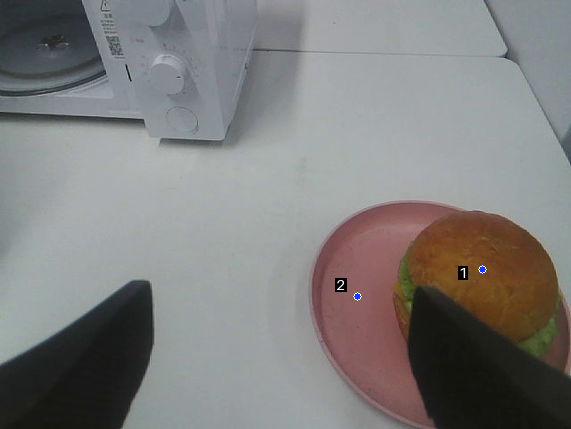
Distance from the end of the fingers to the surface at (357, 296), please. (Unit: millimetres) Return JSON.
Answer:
{"estimate_mm": 277}
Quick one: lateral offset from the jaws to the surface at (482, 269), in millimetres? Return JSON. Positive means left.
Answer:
{"left_mm": -119}
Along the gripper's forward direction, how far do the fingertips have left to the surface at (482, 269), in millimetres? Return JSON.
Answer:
{"estimate_mm": 145}
